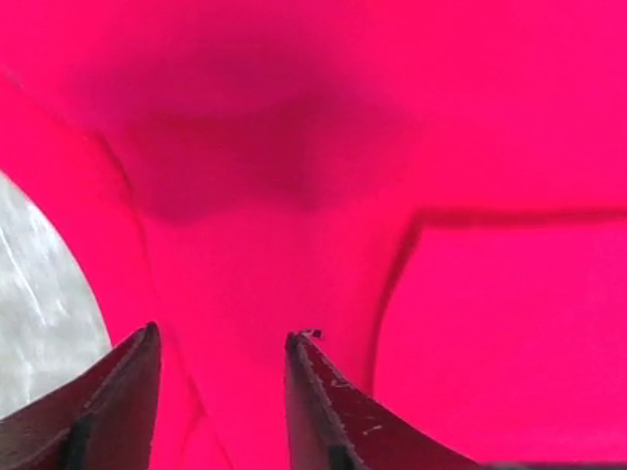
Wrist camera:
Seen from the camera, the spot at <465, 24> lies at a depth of 18.3 cm.
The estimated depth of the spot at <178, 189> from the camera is 18.7 cm.
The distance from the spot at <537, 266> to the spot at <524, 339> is 3.3 cm.
